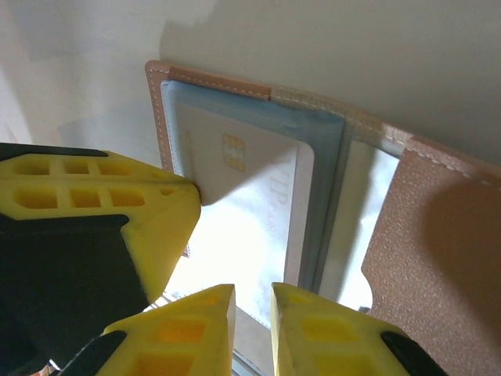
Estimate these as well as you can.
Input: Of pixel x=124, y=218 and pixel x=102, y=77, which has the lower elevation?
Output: pixel x=102, y=77
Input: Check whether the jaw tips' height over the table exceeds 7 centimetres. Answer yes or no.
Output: no
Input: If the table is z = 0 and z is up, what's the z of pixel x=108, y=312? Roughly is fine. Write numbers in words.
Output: six centimetres
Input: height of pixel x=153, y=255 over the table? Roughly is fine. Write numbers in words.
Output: four centimetres
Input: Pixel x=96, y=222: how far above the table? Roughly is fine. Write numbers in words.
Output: five centimetres
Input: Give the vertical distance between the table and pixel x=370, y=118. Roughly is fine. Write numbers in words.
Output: zero centimetres
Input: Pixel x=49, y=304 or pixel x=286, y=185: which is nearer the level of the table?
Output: pixel x=286, y=185
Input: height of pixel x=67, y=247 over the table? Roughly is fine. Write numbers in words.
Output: six centimetres
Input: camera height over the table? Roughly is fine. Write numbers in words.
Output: eight centimetres
